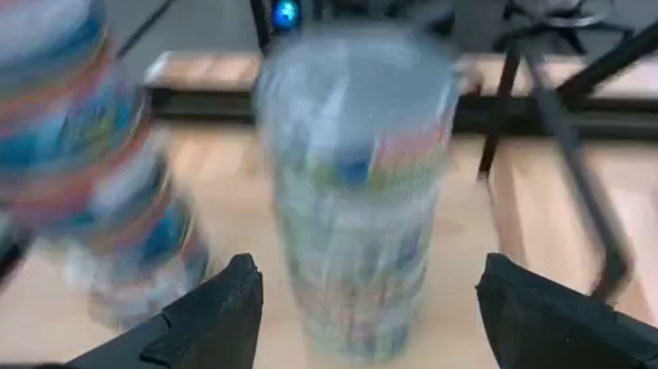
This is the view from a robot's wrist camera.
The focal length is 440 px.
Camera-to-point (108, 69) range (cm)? 19.3 cm
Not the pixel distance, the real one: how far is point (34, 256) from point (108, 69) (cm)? 27.4 cm
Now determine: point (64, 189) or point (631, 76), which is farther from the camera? Point (631, 76)
